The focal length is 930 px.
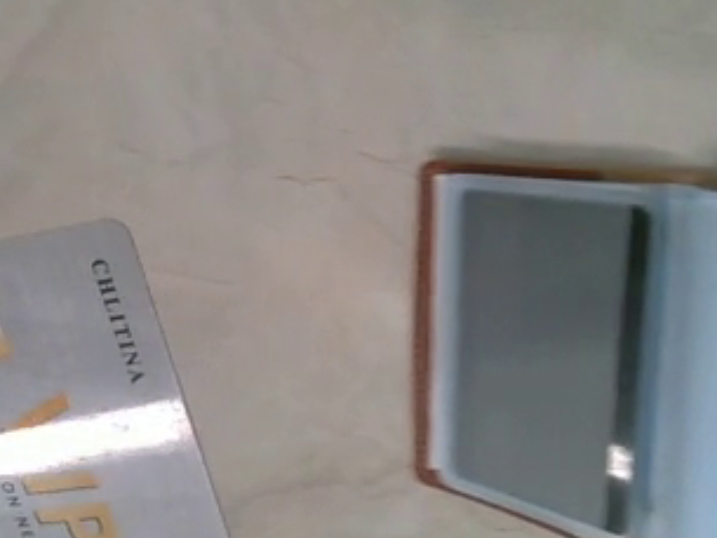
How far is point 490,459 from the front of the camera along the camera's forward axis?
274 mm

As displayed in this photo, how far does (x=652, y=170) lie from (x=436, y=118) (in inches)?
2.72

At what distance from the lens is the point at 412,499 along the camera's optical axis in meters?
0.32

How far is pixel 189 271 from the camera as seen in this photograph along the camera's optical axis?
0.39 metres

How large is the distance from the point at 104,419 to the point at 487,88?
0.576ft

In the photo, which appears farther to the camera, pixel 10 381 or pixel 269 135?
pixel 269 135

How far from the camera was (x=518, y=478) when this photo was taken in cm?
26.8

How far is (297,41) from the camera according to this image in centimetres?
32.1

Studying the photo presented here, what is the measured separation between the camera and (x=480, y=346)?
0.27 m

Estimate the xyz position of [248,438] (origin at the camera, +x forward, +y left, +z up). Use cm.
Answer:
(37.9, 4.6, -7.0)

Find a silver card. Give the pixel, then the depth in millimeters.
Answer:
(64,485), 130 millimeters

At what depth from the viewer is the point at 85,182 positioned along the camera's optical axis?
441 mm

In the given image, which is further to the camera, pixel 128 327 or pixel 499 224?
pixel 499 224

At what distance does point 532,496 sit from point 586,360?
0.150 feet

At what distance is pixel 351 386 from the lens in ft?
1.08

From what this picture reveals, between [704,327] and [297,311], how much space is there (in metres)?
0.16

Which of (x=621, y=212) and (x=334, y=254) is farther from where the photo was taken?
(x=334, y=254)

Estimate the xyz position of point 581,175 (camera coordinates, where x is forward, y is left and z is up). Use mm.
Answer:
(252, -57, 24)
